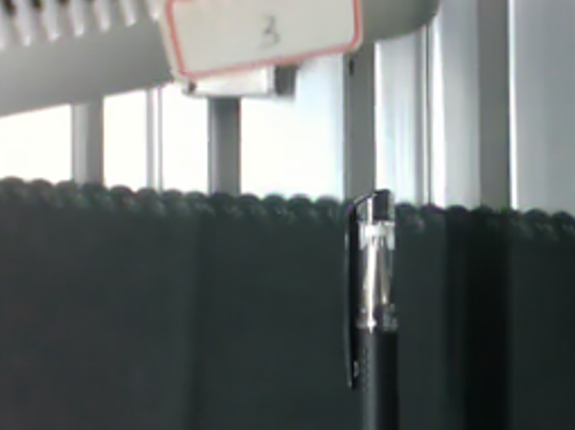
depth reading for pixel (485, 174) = 29.5 cm
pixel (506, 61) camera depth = 29.6 cm
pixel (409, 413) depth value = 29.1 cm
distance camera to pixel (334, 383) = 29.3 cm
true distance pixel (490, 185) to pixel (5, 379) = 15.1 cm
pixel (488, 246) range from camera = 29.2 cm
